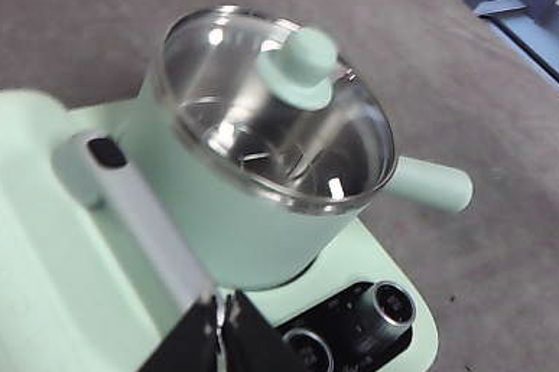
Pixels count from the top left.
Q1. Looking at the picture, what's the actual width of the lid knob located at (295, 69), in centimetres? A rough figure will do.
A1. about 4 centimetres

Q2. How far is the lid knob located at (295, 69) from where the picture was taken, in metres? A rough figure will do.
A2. about 0.36 metres

